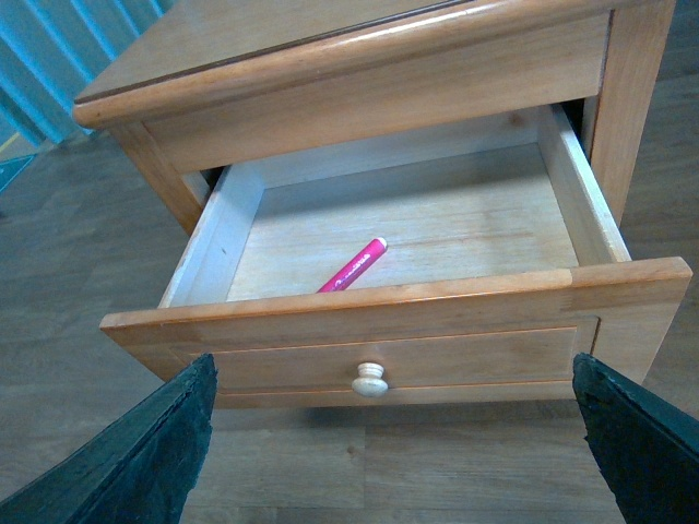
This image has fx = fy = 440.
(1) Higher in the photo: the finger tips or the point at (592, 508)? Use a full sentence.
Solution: The finger tips are higher in the photo.
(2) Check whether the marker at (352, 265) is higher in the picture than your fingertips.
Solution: Yes.
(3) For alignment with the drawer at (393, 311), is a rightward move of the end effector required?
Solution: yes
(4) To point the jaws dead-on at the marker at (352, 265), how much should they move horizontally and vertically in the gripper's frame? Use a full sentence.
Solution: The in-plane displacement from the gripper axis to the marker at (352, 265) amounts to 0.7 cm to the left and 13.8 cm down.
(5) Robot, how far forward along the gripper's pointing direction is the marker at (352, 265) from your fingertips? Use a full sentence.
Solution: Counting only the direction the gripper points, the marker at (352, 265) is ahead of the jaw tips by 28.6 cm.
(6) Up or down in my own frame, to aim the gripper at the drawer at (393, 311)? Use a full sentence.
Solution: To aim directly at the drawer at (393, 311), the end effector must shift, in its own frame, down.
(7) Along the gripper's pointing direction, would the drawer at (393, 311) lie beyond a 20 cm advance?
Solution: no
